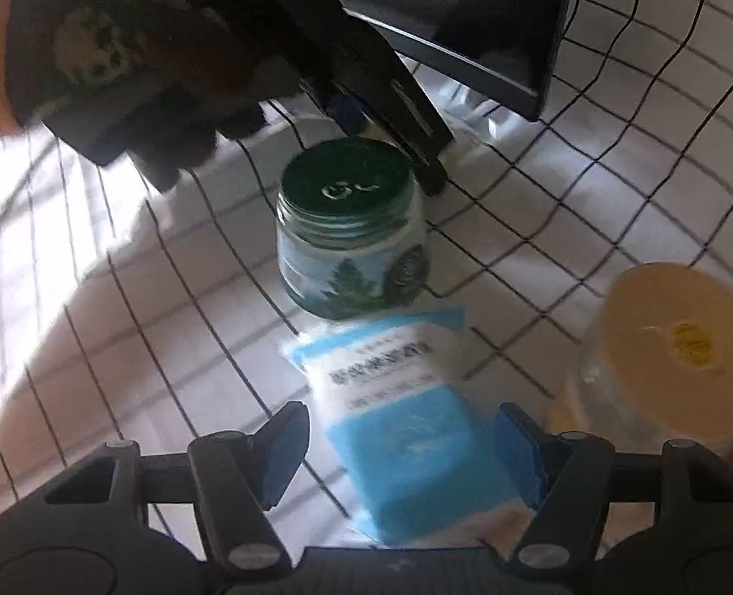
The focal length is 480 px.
the spot at pixel [22, 441] depth estimate ... 23.2 cm
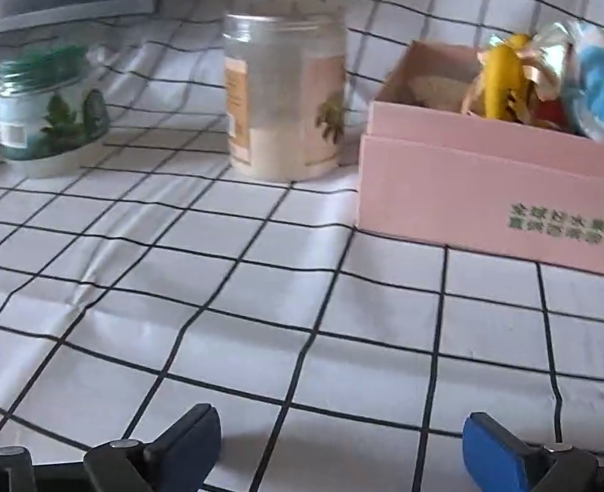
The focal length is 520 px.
the spot at pixel [483, 156] depth estimate ... 21.7 cm
